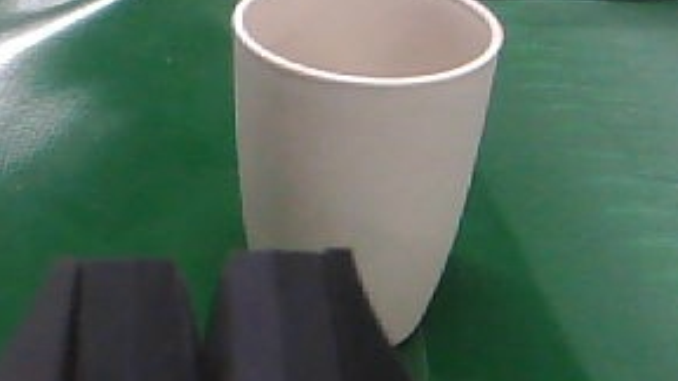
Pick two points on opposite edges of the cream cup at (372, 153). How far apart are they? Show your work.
True size ≈ 7.0 cm
Edges: (237, 123), (471, 175)
Size in the image = sqrt((471 - 237)^2 + (175 - 123)^2) = 240 px
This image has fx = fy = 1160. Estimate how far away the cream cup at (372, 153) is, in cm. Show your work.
Depth = focal length * true size / size in the image = 1160 * 7.0 / 240 = 33.8 cm
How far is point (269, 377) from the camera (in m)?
0.096
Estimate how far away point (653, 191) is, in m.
0.445
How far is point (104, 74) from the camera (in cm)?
52.1
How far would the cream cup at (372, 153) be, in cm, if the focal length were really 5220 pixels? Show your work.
Depth = focal length * true size / size in the image = 5220 * 7.0 / 240 = 152.2 cm
